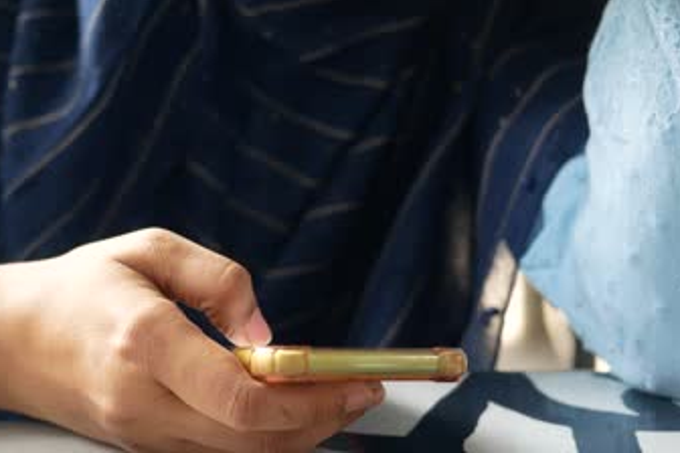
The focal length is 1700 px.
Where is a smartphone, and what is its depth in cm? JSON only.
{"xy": [351, 365], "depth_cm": 59.8}
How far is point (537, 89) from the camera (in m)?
0.885
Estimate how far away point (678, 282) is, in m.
0.723
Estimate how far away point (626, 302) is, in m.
0.746
